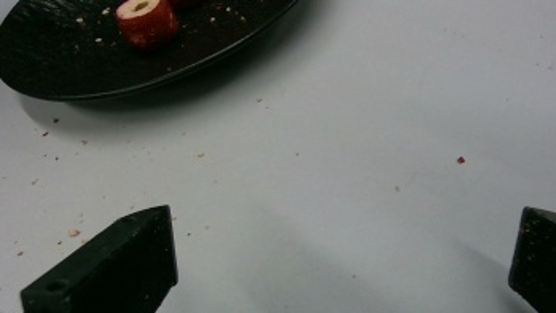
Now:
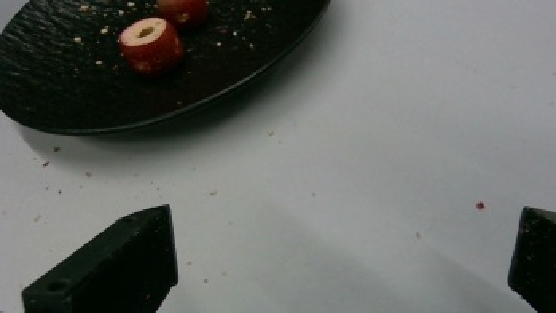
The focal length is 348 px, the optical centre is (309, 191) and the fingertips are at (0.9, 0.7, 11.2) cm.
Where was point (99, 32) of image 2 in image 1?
[100, 13]
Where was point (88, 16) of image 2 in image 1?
out of view
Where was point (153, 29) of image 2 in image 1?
[148, 3]
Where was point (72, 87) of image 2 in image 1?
[71, 61]
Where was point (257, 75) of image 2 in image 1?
[245, 41]
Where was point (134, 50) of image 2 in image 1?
[129, 22]
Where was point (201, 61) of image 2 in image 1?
[195, 35]
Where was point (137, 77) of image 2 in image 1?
[133, 51]
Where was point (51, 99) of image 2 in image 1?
[51, 72]
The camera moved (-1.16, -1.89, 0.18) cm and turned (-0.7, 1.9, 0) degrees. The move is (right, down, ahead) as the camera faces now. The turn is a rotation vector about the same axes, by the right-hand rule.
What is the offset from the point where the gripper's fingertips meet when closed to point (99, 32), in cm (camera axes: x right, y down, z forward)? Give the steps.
In image 1: (100, 13)
Lens distortion: small
With the camera's turn undone = (100, 13) rotated by (0.7, -1.9, 0) degrees = (83, 4)
Shift in y = 4 - 32 = -28 px
Pixels from centre = 4 - 191 = -187 px
Depth = (focal length × move down - pixels from centre × move ahead) / shift = (348 × (-1.89) - (-187) × 0.18) / (-28) = (-657.72 - (-33.66)) / (-28) = -624.06 / (-28) = 22.3 cm
Right of the camera ≈ -13.7 cm
Down from the camera ≈ -10.3 cm
Offset = (right, down, depth) - fingertips = (-13.7, -10.3, 22.3) - (0.9, 0.7, 11.2) = (-14.6, -11.0, 11.1) cm
Between the fingers? no
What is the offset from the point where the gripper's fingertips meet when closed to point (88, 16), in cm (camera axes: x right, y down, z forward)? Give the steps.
In image 1: out of view, so can't triangulate
Depth ≈ 23.2 cm
Right of the camera ≈ -15.0 cm
Down from the camera ≈ -11.8 cm
Offset = (right, down, depth) - fingertips = (-15.0, -11.8, 23.2) - (0.9, 0.7, 11.2) = (-15.9, -12.5, 12.0) cm
Between the fingers? no
